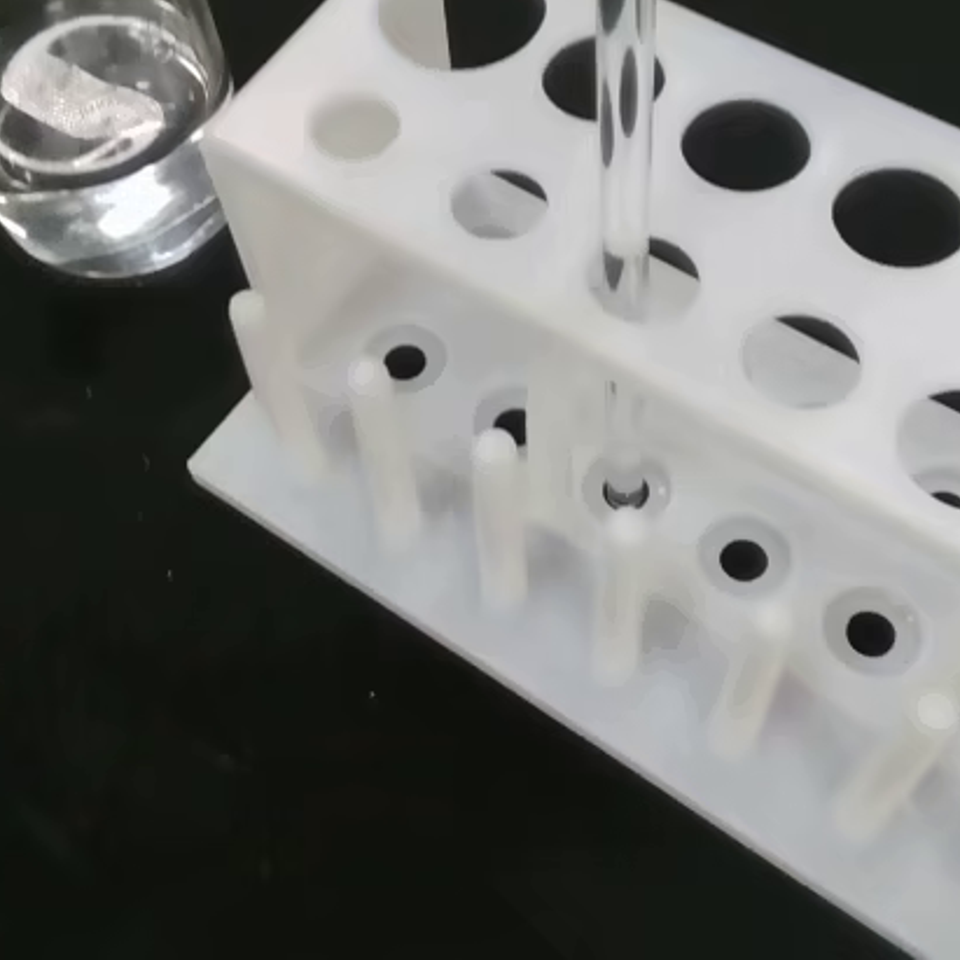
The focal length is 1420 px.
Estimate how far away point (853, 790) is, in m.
0.253
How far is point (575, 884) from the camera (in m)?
0.270
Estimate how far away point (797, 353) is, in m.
0.314
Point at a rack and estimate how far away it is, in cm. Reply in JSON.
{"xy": [757, 423], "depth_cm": 21.5}
